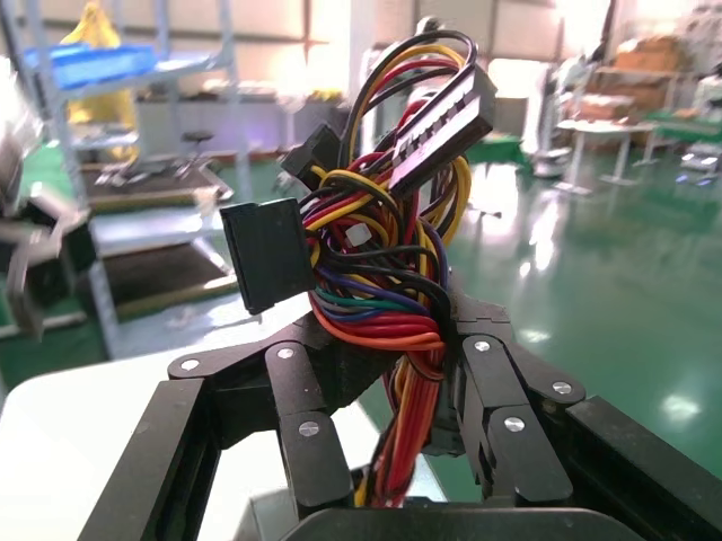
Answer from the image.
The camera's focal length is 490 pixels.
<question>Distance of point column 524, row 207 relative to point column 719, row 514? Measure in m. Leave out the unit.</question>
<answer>4.56</answer>
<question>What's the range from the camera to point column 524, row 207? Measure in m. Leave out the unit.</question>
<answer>4.35</answer>
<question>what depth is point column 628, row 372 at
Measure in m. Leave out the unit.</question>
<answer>2.09</answer>
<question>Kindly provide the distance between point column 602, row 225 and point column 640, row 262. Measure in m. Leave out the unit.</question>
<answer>0.75</answer>
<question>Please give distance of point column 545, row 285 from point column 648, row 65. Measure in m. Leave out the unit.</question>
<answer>4.44</answer>
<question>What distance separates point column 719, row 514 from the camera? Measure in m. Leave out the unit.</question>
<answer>0.07</answer>
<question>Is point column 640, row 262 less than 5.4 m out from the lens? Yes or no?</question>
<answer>Yes</answer>
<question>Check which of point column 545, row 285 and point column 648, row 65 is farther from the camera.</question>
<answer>point column 648, row 65</answer>
